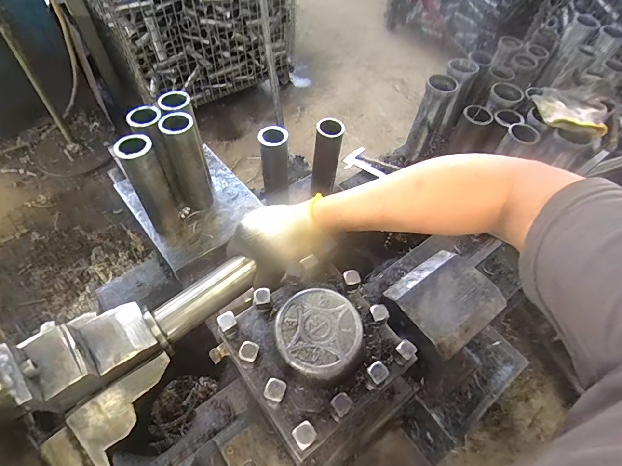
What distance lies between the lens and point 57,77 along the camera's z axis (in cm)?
179.2

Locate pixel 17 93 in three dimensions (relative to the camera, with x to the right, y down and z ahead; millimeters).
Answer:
(-1495, -711, 1850)

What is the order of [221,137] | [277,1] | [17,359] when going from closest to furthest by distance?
[17,359]
[277,1]
[221,137]

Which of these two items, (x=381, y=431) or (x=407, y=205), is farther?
(x=381, y=431)

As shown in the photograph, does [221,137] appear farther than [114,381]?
Yes

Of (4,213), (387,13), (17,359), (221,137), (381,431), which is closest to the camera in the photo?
(17,359)

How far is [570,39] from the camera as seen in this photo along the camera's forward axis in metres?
0.893

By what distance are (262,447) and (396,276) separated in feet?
1.154

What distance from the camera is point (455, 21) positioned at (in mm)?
2192

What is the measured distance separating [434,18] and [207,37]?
4.683 ft

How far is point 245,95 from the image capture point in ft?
6.953

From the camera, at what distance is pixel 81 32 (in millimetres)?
1698

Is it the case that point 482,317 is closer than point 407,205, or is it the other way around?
point 407,205

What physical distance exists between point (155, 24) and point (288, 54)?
0.723 m

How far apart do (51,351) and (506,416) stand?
145.8 cm

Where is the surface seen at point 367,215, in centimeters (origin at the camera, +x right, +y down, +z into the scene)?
(6.1, -1.9, 39.4)

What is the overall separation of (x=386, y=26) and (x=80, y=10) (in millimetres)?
1876

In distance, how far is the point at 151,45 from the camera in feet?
5.510

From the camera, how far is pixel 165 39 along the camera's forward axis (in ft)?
5.566

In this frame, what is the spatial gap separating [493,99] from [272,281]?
1.865ft

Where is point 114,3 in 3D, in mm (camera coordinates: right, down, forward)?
(-797, -934, 1476)

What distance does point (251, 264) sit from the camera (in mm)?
435

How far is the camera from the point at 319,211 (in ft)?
1.313
